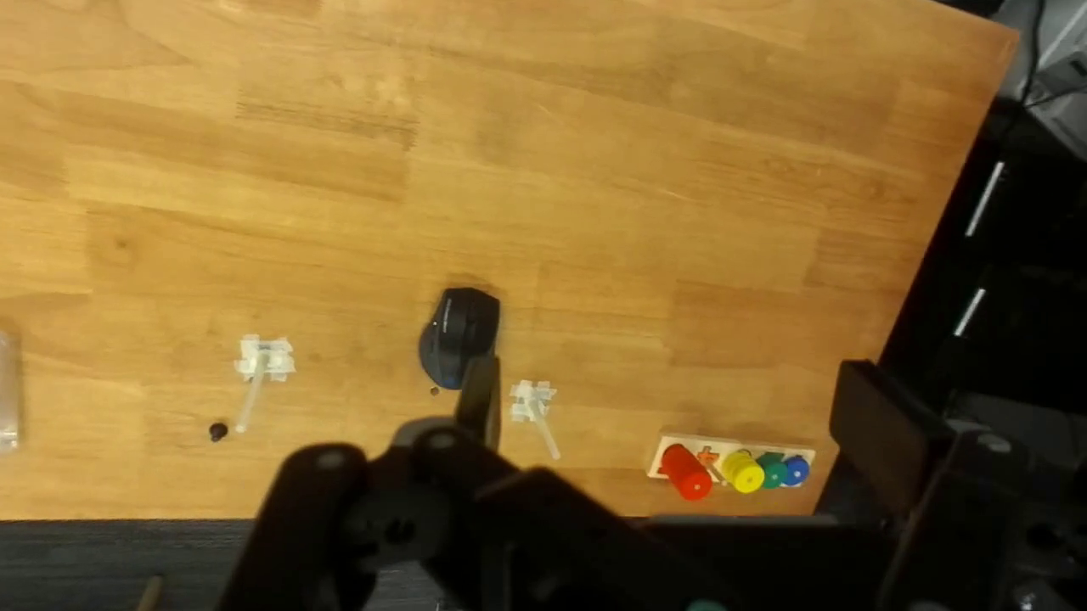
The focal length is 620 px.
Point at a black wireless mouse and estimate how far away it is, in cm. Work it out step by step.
Location: (462, 327)
Opposite edges: (435, 382), (483, 292)
Size in pixels = √((483 − 435)² + (382 − 292)²) = 102 px
True size ≈ 9.8 cm
Distance from the camera = focal length × true size ÷ size in pixels = 620 × 9.8 ÷ 102 = 59.6 cm
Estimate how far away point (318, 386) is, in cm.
57.4
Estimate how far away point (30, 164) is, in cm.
45.4
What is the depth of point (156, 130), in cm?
46.6
